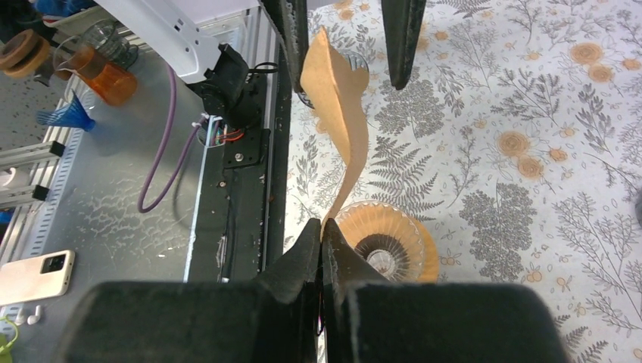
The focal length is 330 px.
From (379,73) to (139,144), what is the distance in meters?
0.495

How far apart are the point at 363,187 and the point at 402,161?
0.070m

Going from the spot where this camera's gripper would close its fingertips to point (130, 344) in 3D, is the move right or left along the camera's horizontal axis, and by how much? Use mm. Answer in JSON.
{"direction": "left", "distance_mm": 17}

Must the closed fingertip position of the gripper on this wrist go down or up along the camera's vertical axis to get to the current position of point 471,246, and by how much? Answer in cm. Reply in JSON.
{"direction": "down", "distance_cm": 5.9}

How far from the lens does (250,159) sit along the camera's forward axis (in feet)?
1.827

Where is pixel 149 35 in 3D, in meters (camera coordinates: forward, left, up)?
(0.404, 0.218, 0.187)

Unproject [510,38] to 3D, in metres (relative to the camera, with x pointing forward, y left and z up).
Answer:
(0.518, -0.298, 0.234)

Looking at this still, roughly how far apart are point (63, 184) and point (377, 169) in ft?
2.155

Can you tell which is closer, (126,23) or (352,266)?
(352,266)

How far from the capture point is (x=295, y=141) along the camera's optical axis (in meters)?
0.557

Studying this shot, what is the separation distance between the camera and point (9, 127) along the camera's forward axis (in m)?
1.701

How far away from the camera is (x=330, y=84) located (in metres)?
0.128

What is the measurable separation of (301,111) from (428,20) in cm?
27.8

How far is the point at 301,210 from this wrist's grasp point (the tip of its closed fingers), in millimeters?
356

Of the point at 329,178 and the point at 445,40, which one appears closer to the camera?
the point at 329,178

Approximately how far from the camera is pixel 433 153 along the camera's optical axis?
1.572ft

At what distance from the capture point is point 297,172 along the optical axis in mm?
532

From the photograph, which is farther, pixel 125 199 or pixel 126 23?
pixel 125 199

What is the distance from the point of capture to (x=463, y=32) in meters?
0.550

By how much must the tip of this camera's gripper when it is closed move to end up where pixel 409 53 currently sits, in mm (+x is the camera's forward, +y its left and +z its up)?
(0, -40, 79)

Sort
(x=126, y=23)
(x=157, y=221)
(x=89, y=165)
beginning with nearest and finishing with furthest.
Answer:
(x=126, y=23)
(x=157, y=221)
(x=89, y=165)

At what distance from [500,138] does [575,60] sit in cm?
16.8

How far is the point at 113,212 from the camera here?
61.1 centimetres

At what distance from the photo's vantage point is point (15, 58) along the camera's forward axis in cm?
63.6

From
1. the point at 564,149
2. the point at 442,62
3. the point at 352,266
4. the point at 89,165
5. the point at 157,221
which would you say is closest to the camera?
the point at 352,266

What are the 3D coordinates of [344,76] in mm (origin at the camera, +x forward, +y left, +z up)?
(131, -8, 44)

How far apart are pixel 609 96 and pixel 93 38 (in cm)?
97.1
